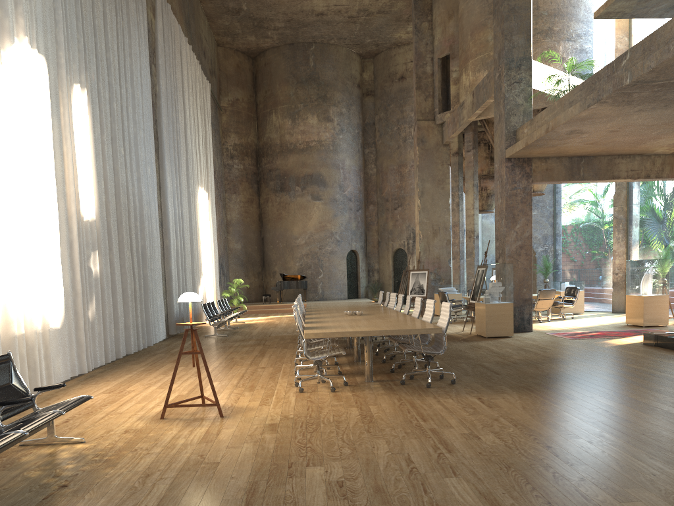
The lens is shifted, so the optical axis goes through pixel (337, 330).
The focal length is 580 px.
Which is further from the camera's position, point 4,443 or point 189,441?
point 189,441

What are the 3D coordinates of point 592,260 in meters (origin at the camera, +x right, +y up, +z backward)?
(15.45, 4.28, -35.04)

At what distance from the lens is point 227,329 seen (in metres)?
16.3

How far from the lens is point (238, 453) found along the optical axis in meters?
4.66

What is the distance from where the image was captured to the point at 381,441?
16.0 feet

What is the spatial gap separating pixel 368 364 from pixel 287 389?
43.9 inches

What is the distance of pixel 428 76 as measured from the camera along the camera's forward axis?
19.3m

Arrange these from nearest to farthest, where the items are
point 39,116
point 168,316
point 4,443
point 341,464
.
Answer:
point 4,443 → point 341,464 → point 39,116 → point 168,316

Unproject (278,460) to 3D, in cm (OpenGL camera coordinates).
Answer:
(-45, -99, -443)

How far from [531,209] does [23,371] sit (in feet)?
34.5

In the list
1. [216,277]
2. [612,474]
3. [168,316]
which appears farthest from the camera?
[216,277]

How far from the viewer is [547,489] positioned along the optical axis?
145 inches

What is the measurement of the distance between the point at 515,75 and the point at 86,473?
473 inches

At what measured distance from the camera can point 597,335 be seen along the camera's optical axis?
1186 cm

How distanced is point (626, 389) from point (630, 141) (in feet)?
22.8

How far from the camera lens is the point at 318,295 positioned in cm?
2616

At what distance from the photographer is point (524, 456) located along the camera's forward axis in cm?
434

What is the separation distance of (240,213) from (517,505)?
2431 cm

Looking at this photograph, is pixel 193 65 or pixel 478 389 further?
pixel 193 65

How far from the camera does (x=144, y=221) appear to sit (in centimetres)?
1191

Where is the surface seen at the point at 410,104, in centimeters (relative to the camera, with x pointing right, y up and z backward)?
(328, 1013, -2585)

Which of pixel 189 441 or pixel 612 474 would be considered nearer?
pixel 612 474

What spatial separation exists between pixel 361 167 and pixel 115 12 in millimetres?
17377
